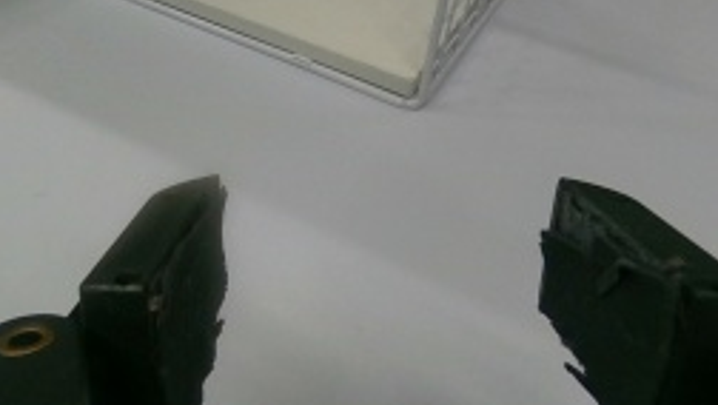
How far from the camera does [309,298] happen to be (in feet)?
0.687

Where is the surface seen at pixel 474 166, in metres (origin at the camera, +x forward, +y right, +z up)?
(0.257, 0.047, 0.015)

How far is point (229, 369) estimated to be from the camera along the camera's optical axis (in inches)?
7.50

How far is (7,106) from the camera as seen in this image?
0.836ft

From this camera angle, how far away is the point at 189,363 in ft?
0.264

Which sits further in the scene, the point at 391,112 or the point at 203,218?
the point at 391,112

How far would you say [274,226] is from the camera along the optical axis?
0.747 ft

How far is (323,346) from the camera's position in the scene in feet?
0.652

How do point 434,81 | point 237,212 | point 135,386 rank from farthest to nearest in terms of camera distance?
point 434,81, point 237,212, point 135,386

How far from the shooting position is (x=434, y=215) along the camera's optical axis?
0.782 ft

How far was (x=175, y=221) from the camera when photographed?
0.084m

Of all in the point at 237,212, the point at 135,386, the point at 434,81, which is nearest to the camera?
the point at 135,386

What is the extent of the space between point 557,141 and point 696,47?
0.120 meters

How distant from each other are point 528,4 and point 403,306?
207mm

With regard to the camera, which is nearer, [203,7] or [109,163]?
[109,163]

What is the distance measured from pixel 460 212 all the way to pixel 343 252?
0.050 meters

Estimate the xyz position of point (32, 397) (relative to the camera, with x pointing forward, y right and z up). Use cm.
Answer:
(5.9, -3.2, -1.9)

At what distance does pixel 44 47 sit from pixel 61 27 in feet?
0.057

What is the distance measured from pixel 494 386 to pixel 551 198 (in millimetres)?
87

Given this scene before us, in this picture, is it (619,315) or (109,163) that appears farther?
(109,163)

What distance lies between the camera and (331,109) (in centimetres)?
27.1

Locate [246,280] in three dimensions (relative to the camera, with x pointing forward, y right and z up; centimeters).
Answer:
(21.1, -3.9, -2.7)

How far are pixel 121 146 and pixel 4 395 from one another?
20.1 centimetres
